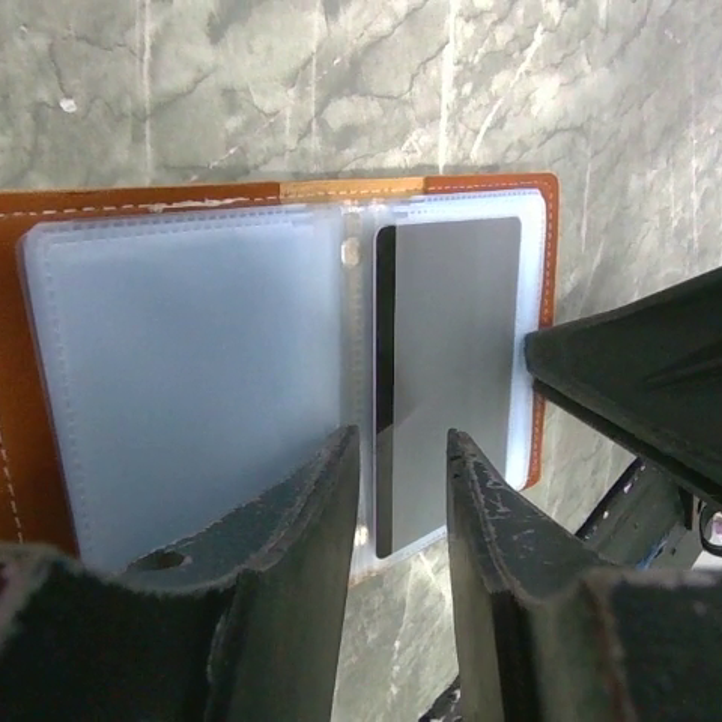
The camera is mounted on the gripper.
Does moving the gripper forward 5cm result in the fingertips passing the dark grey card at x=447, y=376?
yes
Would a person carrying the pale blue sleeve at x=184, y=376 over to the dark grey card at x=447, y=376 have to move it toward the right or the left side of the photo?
right
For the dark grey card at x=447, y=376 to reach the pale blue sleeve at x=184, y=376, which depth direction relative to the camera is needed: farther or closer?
closer
